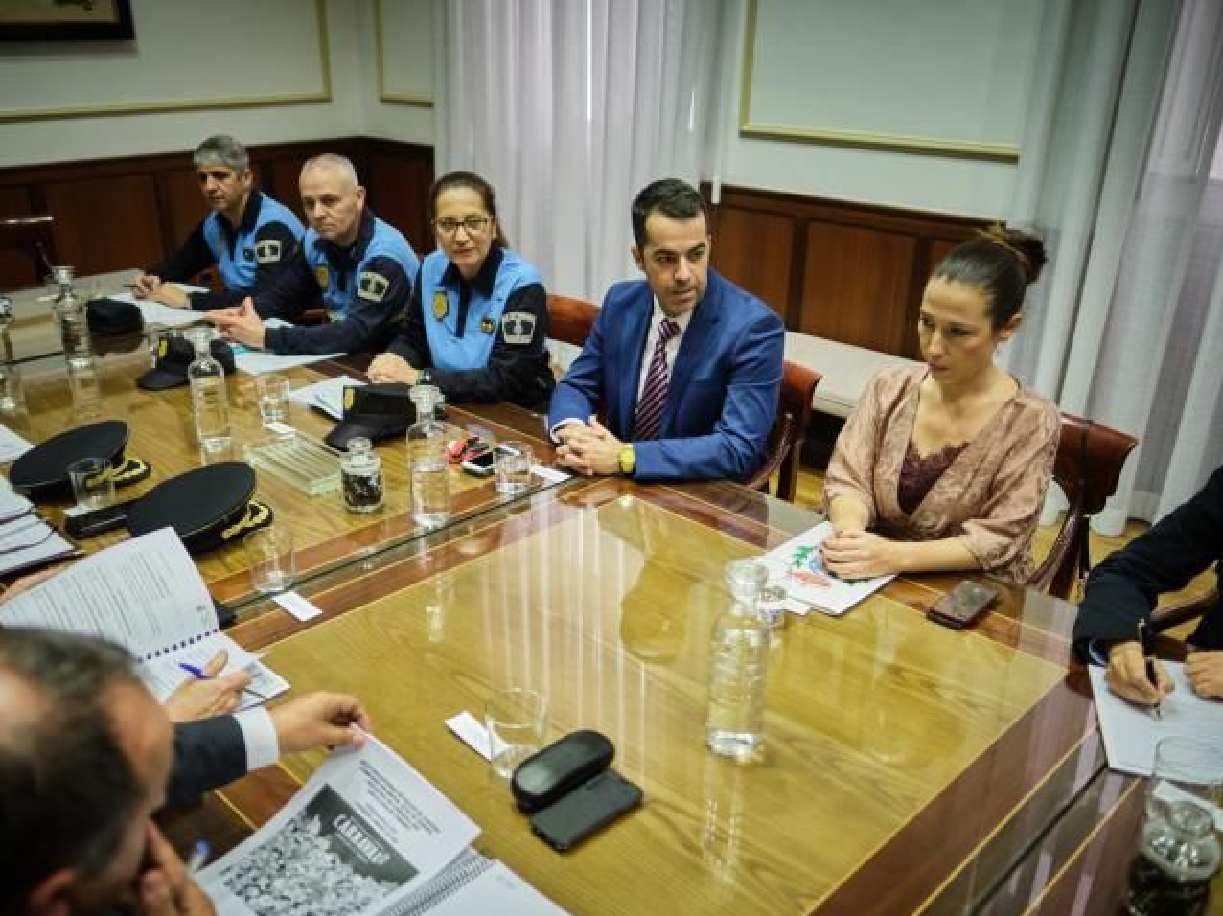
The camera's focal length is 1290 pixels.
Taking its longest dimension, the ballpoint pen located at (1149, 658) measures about 14 cm.
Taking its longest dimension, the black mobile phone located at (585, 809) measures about 12 cm.
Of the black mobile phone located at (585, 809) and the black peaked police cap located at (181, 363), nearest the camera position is the black mobile phone.
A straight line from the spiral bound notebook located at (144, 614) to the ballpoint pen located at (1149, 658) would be 133 cm long.
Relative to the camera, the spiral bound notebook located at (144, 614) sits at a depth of 175 cm.
